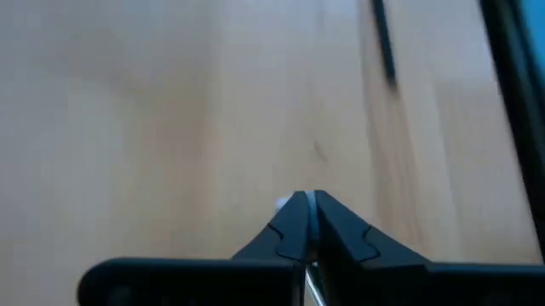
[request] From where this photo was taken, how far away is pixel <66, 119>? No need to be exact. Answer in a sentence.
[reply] In camera coordinates, pixel <66, 119> has a depth of 15 centimetres.
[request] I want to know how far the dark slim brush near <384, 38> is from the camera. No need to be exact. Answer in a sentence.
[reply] The camera is separated from the dark slim brush near <384, 38> by 19 centimetres.
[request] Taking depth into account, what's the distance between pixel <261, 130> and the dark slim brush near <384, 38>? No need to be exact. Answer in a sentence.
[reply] The distance of pixel <261, 130> from the dark slim brush near <384, 38> is about 11 centimetres.
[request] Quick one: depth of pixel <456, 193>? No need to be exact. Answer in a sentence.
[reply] From the viewpoint of this photo, pixel <456, 193> is 16 centimetres away.
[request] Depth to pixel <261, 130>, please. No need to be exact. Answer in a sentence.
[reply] Looking through the camera, pixel <261, 130> is about 16 centimetres away.
